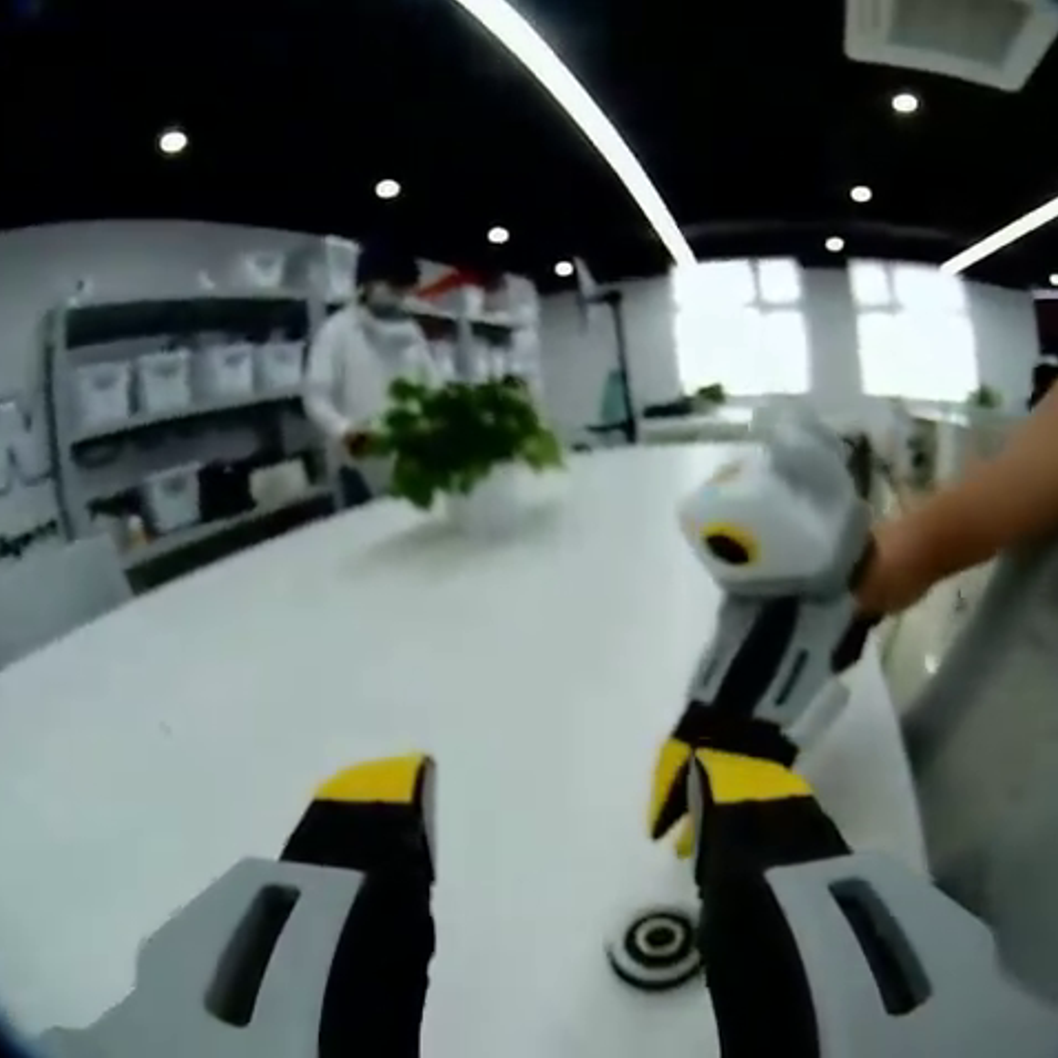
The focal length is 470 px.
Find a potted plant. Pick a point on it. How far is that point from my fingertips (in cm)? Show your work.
Where the fingertips would meet: pixel (562, 761), depth ~ 11.6 cm
Potted plant: pixel (459, 439), depth ~ 76.0 cm
Ahead = object depth - fingertip depth = 76.0 - 11.6 = 64.4 cm
Right of the fingertips ~ -15.3 cm
Down from the fingertips ~ -22.5 cm
Total distance = sqrt(ahead**2 + right**2 + down**2) = sqrt(64.4**2 + (-15.3)**2 + (-22.5)**2) = 69.9 cm
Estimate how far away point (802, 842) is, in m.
0.06
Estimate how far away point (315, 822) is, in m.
0.07
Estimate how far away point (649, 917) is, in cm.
15.3
